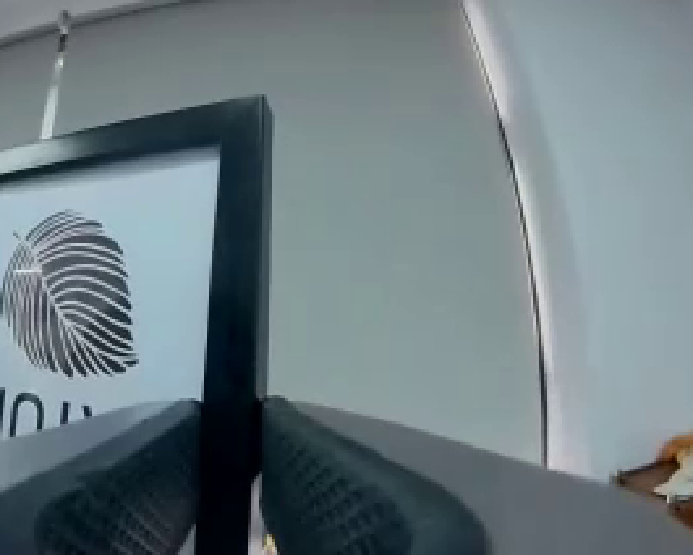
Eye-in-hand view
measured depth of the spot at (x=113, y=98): 1.23 m
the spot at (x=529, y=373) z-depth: 1.54 m
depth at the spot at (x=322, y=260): 1.44 m
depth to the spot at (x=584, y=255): 1.49 m
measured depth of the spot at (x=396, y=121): 1.51 m
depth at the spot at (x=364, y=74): 1.48 m
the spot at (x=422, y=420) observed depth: 1.54 m
